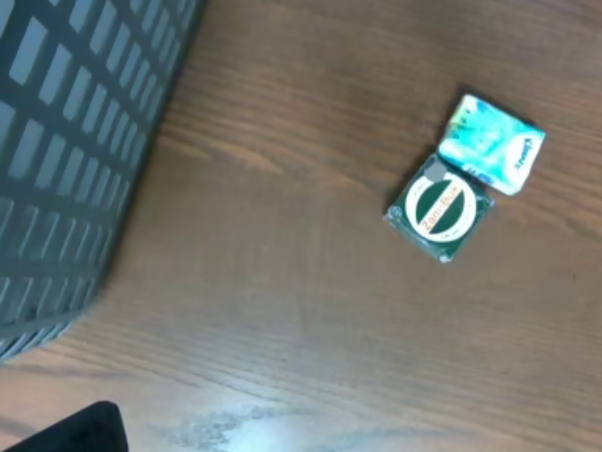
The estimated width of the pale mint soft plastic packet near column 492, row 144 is 0.072 m.
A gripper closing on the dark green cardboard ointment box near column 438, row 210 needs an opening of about 0.062 m.
